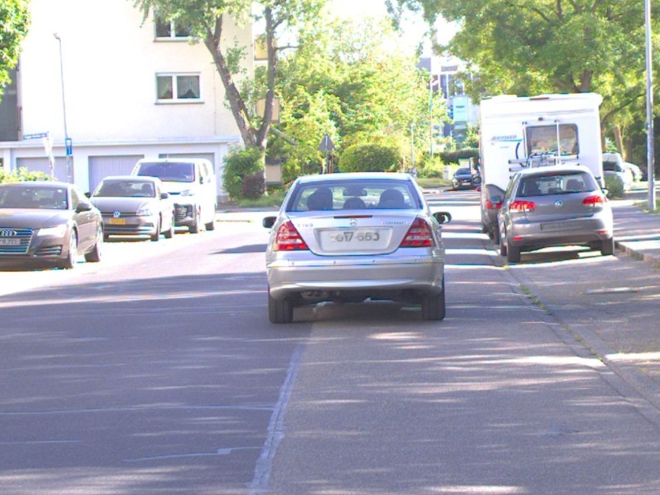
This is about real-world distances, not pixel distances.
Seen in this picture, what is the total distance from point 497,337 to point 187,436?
24.4 feet

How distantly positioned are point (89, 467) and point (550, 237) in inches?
988

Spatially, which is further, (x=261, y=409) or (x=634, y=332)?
(x=634, y=332)

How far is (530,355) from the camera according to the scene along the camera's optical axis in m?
18.5

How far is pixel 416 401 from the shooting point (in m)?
15.1

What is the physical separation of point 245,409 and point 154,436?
1.49m

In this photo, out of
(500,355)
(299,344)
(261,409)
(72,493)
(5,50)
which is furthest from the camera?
(5,50)

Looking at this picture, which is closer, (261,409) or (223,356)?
(261,409)

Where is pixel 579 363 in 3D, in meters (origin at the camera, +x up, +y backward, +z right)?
(-0.89, -17.74, 1.92)

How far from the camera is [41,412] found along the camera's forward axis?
587 inches

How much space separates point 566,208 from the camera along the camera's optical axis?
36430mm

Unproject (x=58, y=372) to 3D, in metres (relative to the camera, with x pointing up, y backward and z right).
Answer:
(-0.96, -17.86, -2.09)

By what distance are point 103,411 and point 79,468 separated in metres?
2.63

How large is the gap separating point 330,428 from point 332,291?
720 centimetres

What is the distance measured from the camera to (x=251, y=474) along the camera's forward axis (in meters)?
11.7

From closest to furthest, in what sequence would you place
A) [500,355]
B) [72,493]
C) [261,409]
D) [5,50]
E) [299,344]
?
[72,493] → [261,409] → [500,355] → [299,344] → [5,50]

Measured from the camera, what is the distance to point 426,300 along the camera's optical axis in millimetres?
21501

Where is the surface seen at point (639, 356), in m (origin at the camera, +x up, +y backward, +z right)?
(-0.85, -18.14, 2.44)

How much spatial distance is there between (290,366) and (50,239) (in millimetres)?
19683

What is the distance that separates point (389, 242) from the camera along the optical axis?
20.7 meters

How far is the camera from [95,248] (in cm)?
3823

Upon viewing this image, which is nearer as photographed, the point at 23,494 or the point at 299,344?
the point at 23,494

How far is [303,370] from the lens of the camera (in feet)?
57.0
